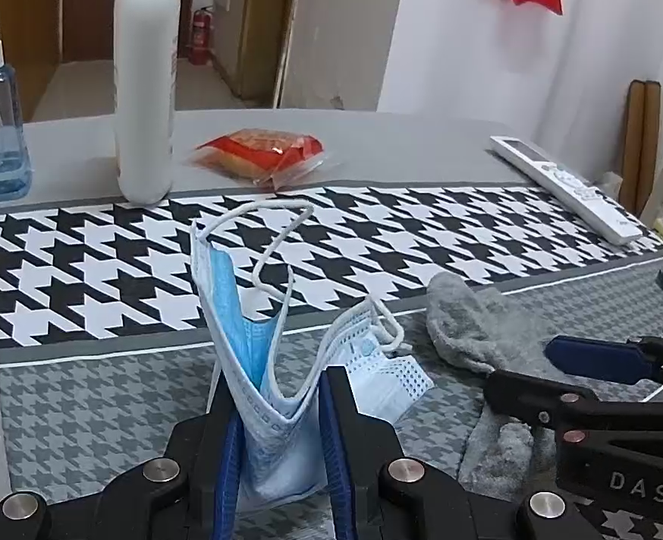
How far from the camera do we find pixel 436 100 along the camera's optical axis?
1.41m

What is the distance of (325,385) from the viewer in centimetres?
11.3

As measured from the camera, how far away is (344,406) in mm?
104

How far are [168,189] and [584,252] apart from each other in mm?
320

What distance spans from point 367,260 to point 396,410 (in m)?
0.14

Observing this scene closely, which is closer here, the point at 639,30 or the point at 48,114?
the point at 639,30

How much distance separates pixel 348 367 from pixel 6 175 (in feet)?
0.84

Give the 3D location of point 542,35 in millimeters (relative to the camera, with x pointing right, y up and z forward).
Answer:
(770, 816, 1390)

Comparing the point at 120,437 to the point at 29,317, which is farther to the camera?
the point at 29,317

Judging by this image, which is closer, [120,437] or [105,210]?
[120,437]

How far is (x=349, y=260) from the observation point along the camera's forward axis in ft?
0.89

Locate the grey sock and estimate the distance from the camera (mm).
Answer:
(476, 323), 219 mm

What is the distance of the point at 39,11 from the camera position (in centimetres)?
200.7

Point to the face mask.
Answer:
(269, 376)

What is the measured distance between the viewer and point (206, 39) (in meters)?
3.15

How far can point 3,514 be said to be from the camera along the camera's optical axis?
56mm

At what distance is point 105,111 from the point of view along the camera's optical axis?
7.415ft

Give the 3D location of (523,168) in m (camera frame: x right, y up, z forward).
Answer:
(0.197, 0.101, 0.438)

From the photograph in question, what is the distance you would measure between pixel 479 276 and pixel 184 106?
253.2 cm
